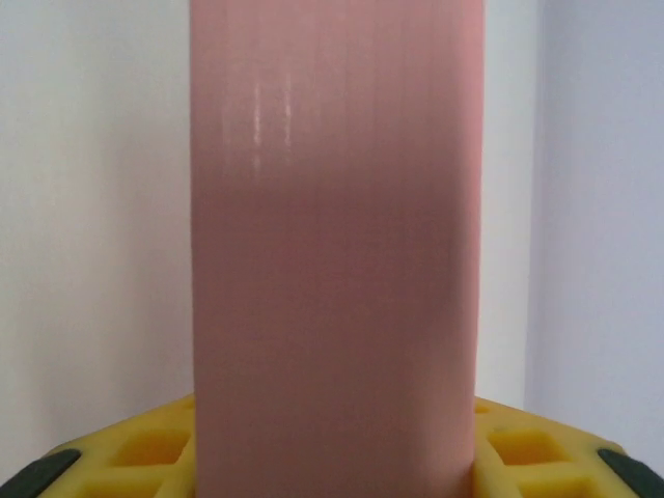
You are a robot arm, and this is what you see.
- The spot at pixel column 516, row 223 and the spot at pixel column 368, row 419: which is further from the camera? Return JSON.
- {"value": "spot at pixel column 516, row 223"}
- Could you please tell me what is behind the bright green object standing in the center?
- The object in the center is actually pink rather than green, and behind it is a plain, pale surface.
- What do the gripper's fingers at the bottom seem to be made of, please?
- They seem to be made of plastic, with dark pads at the outer edges.
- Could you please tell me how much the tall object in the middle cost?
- Sorry, the photo can't show that.
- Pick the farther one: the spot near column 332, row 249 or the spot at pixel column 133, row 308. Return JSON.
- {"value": "spot at pixel column 133, row 308"}
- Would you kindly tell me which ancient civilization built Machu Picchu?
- The Inca civilization.
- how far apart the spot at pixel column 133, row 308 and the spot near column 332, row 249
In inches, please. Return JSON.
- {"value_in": 4.4}
